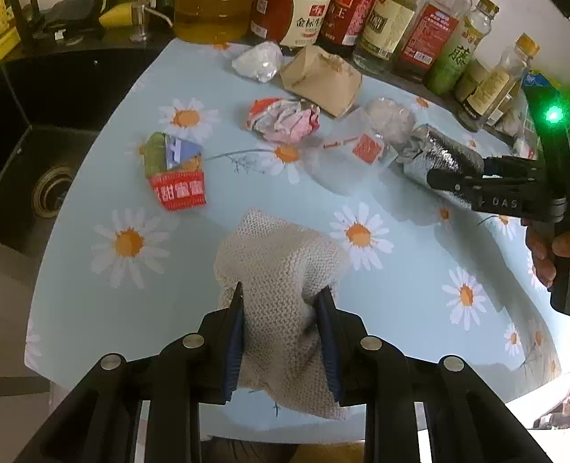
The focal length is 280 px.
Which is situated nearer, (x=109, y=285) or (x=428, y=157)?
(x=109, y=285)

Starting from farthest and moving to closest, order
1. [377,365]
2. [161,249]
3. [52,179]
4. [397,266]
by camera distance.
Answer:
[52,179] → [397,266] → [161,249] → [377,365]

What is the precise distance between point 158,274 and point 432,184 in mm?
250

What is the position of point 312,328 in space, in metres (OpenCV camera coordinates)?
(0.011, 0.040, 0.108)

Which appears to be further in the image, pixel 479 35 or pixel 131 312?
pixel 479 35

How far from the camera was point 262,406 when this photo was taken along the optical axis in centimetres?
15.8

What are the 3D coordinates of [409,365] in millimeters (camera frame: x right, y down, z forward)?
(37, 41, 70)

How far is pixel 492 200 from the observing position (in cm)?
16.9

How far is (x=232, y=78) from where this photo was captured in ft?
0.92

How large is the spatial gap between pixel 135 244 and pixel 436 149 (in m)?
0.28

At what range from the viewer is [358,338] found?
0.271ft

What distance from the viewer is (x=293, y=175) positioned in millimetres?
239

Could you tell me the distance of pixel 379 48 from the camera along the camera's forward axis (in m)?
0.31

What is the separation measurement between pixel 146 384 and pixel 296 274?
6.8cm

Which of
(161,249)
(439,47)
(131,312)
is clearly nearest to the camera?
(131,312)

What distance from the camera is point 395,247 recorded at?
0.23 metres

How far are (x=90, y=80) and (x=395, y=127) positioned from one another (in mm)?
453

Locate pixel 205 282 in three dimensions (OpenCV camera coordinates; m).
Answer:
(-0.055, 0.036, 0.185)

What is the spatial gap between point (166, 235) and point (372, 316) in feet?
0.55

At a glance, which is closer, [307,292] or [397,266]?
[307,292]

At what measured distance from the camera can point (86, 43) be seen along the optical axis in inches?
10.74

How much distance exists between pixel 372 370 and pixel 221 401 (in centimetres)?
4.3

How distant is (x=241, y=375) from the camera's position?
114 millimetres
